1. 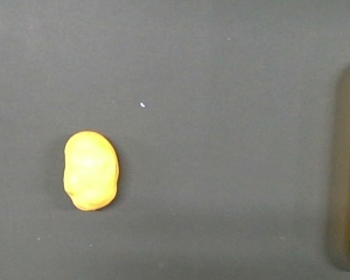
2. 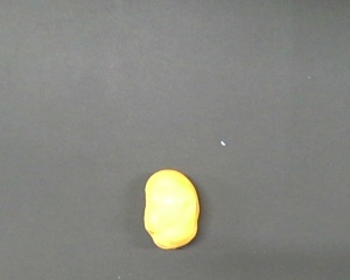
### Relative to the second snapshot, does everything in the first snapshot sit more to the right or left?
Left

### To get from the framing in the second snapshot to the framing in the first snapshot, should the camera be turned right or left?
Right

